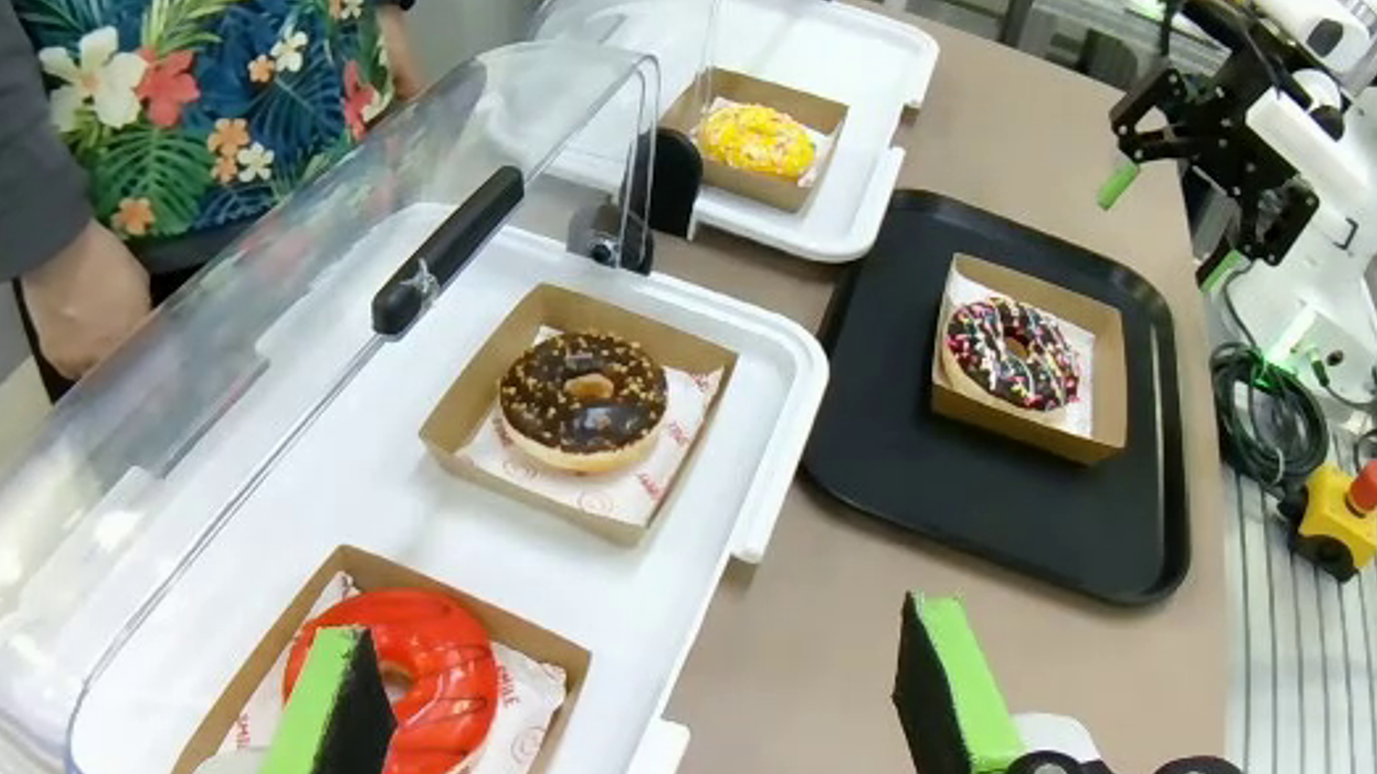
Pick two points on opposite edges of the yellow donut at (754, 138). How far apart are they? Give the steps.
Real size ≈ 9.1 cm
Edge pixels: (701, 128), (815, 150)
Apparent size = sqrt((815 - 701)^2 + (150 - 128)^2) = 116 px
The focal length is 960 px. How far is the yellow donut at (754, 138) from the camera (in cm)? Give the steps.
Distance = focal length * real size / apparent size = 960 * 9.1 / 116 = 75.3 cm
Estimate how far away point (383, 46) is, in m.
0.748
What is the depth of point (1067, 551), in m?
0.500
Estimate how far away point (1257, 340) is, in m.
0.848
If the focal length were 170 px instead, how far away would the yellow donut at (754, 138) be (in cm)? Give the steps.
Distance = focal length * real size / apparent size = 170 * 9.1 / 116 = 13.3 cm
